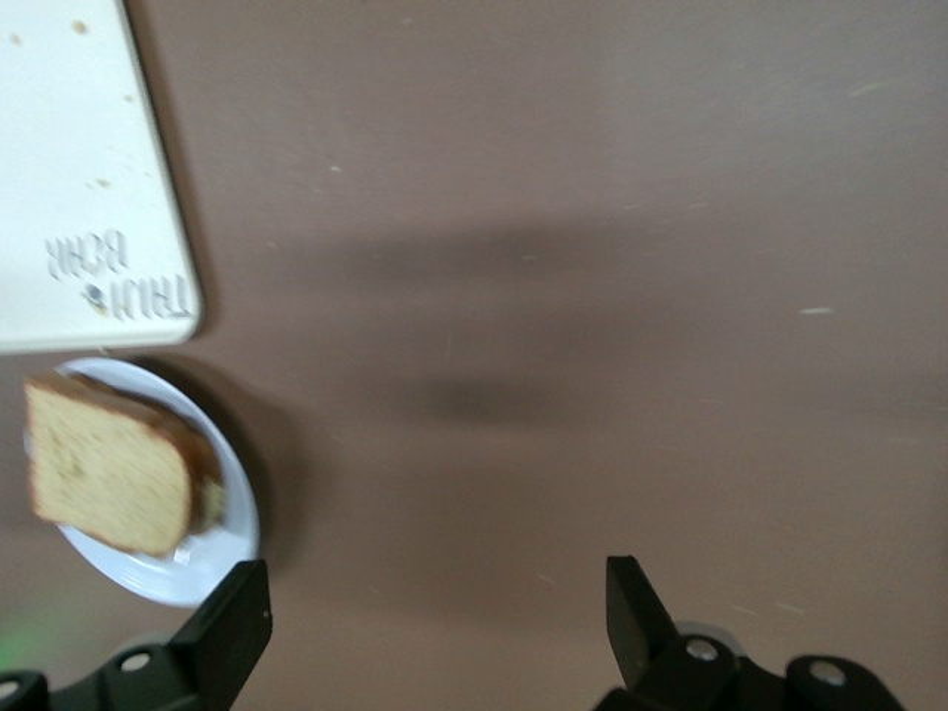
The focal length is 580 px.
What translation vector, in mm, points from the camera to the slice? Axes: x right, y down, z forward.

(-246, 80, 395)

